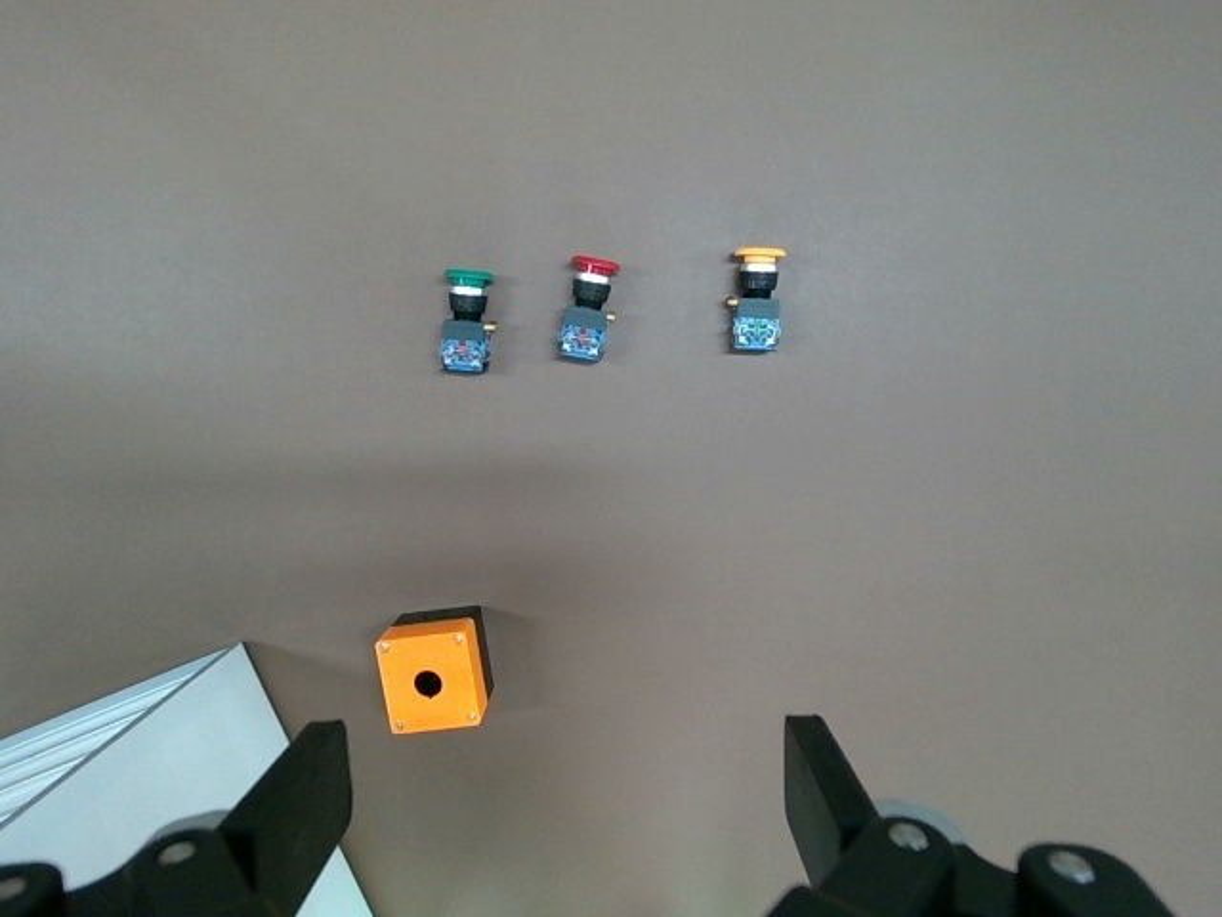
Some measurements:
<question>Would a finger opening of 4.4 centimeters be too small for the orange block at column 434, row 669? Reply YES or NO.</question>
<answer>YES</answer>
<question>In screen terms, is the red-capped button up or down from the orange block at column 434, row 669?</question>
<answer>up</answer>
